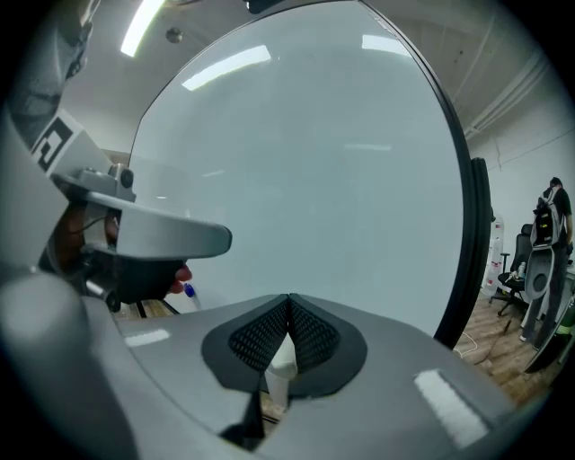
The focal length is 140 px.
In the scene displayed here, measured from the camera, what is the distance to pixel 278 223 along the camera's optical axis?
0.503ft

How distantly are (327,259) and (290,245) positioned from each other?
42mm

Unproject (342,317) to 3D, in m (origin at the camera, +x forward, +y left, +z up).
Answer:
(0.067, -0.031, -0.052)

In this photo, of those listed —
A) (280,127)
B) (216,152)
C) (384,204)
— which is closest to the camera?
(384,204)

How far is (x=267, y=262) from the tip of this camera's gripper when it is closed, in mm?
59

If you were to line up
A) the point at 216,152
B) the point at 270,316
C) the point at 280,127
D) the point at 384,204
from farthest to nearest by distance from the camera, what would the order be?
the point at 216,152, the point at 280,127, the point at 384,204, the point at 270,316

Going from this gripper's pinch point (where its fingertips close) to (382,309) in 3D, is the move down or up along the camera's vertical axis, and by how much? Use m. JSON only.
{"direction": "down", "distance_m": 0.036}

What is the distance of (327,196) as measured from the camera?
0.434ft

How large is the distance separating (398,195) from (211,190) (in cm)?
23.7

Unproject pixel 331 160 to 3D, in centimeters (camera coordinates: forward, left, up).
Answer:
(12.7, -4.4, 6.9)

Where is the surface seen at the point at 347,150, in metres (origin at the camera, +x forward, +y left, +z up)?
(0.120, -0.060, 0.078)

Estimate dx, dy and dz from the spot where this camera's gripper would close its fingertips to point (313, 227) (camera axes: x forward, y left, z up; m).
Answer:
(0.033, -0.033, 0.053)

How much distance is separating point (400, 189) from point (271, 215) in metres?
0.137

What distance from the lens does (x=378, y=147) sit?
10.8cm

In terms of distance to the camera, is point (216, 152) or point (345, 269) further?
point (216, 152)

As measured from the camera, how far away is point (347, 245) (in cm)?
12.9

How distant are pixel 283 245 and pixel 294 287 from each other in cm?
5.2

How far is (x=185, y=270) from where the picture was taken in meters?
0.097

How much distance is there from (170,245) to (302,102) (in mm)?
196

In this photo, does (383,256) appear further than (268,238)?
No

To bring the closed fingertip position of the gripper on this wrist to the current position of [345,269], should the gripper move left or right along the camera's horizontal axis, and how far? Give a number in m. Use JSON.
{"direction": "right", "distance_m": 0.066}

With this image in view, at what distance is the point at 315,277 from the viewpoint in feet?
0.467

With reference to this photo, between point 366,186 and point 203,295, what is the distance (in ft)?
0.992

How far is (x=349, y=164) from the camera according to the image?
4.77 inches

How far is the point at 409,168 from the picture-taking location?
0.098m

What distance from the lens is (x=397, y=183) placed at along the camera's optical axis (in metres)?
0.105

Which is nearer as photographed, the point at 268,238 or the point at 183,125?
the point at 268,238
